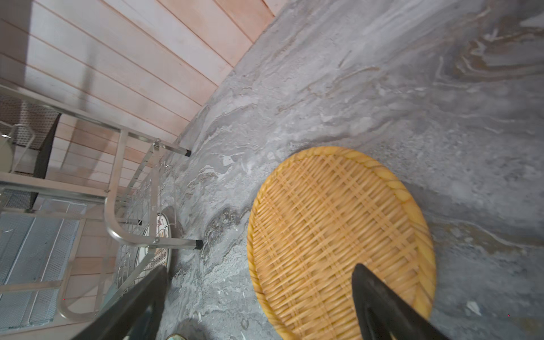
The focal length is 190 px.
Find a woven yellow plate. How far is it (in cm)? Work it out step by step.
Position in the image: (337, 215)
Edge pixels: (249, 268), (423, 218)
Size in pixels = sqrt((423 - 249)**2 + (268 - 218)**2) = 181 px
Real size ~ 18.1 cm
Distance from the camera = focal length * real size / size in pixels = 190 * 18.1 / 181 = 19.0 cm
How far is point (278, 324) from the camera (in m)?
0.19
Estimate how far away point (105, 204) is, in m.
0.28
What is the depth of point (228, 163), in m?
0.37
